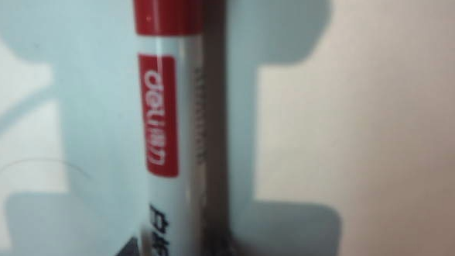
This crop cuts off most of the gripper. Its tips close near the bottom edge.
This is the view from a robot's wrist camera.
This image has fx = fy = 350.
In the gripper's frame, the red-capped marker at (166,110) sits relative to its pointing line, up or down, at 4.5 cm up.
